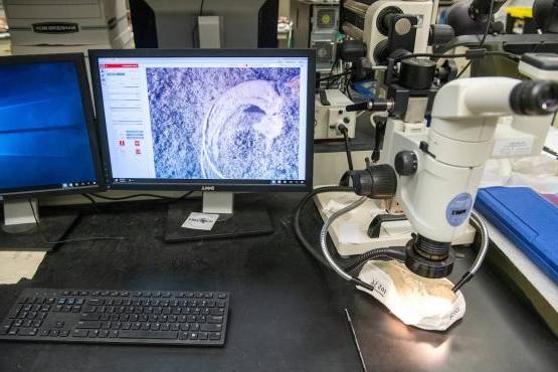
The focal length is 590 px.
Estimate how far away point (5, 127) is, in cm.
126.8
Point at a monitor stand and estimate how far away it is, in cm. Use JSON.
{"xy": [226, 220], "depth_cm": 140.9}
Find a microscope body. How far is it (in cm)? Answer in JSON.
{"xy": [457, 156], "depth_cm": 92.7}
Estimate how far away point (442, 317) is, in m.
1.088
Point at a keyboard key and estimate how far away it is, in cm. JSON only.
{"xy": [148, 335], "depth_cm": 107.4}
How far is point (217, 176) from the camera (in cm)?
134.1
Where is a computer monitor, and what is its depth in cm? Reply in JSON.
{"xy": [206, 126], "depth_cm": 130.1}
